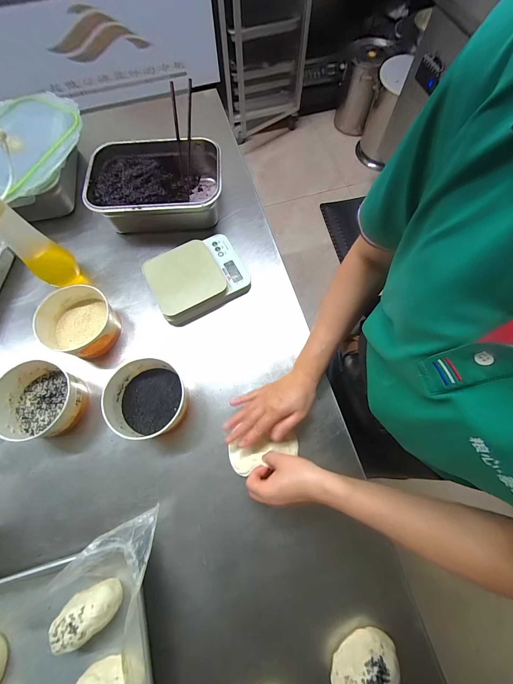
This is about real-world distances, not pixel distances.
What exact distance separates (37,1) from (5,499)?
1997 millimetres

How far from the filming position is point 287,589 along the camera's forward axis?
41.1 cm

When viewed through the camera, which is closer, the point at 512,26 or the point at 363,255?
the point at 512,26

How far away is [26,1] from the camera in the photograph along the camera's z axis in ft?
4.067

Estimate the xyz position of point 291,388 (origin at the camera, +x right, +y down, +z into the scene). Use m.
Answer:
(0.054, 0.074, 0.438)

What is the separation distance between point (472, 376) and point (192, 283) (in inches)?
18.61

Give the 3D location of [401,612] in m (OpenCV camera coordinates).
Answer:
(0.204, 0.379, 0.389)

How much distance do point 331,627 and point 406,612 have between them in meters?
0.107

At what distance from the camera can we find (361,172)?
5.450 feet

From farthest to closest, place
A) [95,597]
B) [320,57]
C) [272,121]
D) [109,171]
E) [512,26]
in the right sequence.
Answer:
[272,121]
[320,57]
[109,171]
[95,597]
[512,26]

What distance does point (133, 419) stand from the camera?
18.79 inches

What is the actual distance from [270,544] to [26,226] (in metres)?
0.665

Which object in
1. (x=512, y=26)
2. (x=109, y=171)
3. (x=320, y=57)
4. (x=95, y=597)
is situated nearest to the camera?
(x=512, y=26)

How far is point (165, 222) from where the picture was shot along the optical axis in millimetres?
646

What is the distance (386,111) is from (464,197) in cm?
188.9

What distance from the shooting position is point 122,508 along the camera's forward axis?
1.478ft

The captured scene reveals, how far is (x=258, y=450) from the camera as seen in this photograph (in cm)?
46.1

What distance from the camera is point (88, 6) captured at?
1.243m

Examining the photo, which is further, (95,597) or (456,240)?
(95,597)

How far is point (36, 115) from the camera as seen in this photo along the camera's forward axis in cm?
61.6

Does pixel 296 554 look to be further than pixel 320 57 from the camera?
No

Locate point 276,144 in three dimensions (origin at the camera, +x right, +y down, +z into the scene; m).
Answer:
(0.114, -1.124, 1.576)

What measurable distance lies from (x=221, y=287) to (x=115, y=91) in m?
2.086
